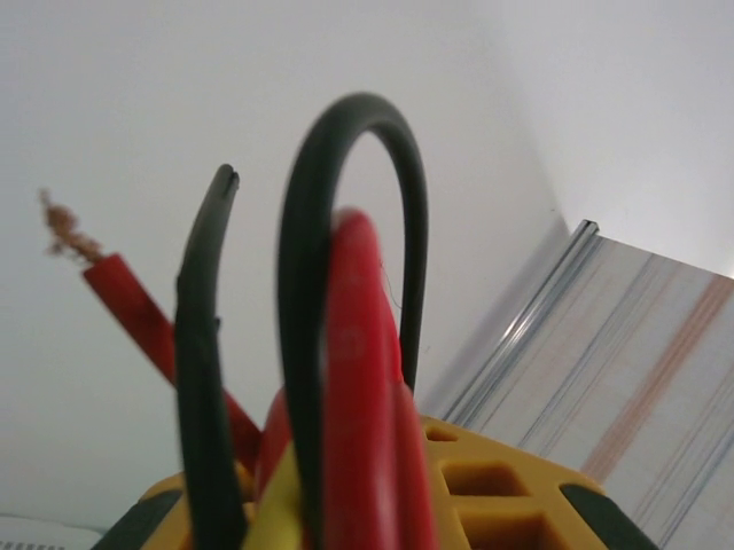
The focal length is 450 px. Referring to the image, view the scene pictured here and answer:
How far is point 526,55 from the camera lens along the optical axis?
2.504 ft

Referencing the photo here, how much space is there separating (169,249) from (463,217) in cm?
50.3

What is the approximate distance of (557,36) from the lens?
31.12 inches

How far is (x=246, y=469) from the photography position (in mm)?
73

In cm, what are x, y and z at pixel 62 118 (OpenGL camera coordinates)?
(-29.7, 15.2, -43.8)

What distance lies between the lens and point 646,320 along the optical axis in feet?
2.61

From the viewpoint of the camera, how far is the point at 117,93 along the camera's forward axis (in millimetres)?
456

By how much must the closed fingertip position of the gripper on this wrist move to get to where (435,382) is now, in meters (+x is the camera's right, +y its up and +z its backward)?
(0.151, -0.195, -0.839)

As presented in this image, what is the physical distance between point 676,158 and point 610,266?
549 mm

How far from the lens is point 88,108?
0.45m

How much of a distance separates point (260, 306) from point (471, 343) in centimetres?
50.8

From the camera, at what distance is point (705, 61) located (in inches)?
42.88

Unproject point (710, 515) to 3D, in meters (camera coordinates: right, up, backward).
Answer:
(0.485, -0.339, -0.618)

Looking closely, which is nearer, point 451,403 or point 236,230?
point 236,230

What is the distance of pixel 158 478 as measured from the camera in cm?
62.9

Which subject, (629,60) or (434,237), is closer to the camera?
(434,237)

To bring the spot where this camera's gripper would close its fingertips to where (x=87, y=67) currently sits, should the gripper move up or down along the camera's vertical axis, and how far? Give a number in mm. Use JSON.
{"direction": "up", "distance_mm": 237}

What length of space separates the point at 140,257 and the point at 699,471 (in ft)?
2.70

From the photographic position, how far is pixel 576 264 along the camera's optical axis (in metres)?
0.92

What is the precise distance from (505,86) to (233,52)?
0.47 m

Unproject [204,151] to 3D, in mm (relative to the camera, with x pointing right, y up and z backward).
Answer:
(-184, 141, -520)

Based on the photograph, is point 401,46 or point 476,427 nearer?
point 401,46

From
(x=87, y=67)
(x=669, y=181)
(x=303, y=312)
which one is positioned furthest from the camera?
(x=669, y=181)

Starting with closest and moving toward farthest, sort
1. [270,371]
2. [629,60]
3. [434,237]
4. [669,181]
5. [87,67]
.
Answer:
[87,67]
[270,371]
[434,237]
[629,60]
[669,181]

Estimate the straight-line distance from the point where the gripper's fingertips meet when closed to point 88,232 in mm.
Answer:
495

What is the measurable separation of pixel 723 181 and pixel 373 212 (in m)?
1.34

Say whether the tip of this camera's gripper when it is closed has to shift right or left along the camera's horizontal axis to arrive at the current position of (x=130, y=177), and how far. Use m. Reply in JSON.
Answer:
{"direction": "left", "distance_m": 0.255}
